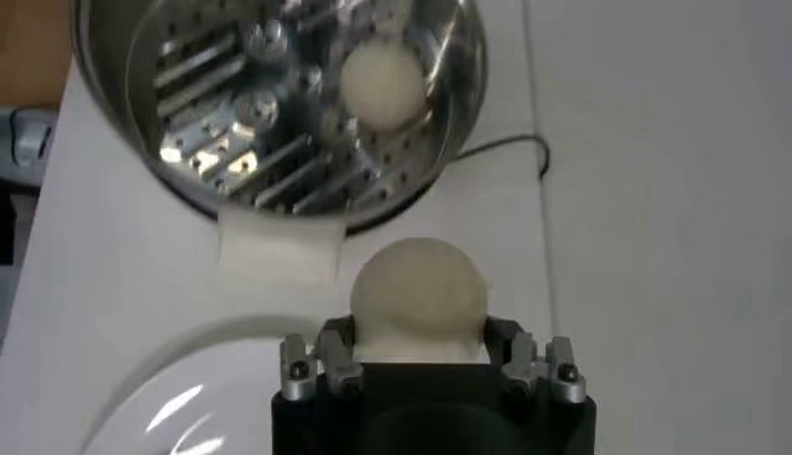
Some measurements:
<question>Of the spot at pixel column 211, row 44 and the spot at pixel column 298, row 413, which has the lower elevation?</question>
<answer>spot at pixel column 211, row 44</answer>
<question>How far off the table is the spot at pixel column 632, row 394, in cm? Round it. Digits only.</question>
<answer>0</answer>
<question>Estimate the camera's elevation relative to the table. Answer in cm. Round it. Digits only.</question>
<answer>48</answer>
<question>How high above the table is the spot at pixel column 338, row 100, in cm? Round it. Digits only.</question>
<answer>15</answer>
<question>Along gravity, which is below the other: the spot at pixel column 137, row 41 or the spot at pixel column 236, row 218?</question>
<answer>spot at pixel column 137, row 41</answer>
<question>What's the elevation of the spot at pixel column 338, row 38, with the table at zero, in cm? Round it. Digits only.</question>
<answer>15</answer>
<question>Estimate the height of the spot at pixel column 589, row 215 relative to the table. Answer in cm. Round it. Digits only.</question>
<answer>0</answer>
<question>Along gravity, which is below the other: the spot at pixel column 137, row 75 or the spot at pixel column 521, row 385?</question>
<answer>spot at pixel column 137, row 75</answer>
